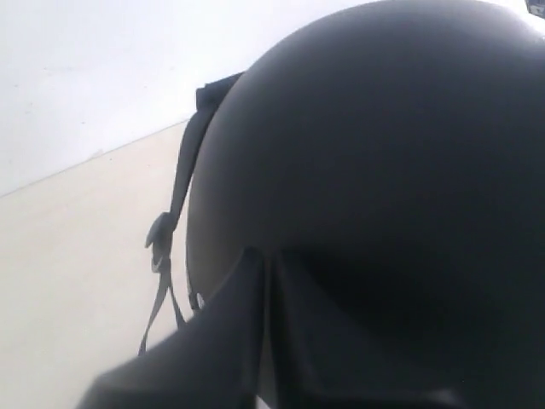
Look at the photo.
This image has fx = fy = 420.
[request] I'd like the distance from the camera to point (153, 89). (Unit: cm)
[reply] Roughly 60.2 centimeters
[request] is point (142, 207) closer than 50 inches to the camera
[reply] Yes
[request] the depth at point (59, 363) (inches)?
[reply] Roughly 16.6 inches
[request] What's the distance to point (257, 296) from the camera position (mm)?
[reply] Roughly 89 millimeters
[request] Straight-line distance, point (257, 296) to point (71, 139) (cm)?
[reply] Roughly 54.6 centimeters
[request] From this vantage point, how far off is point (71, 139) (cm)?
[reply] Roughly 55.6 centimeters
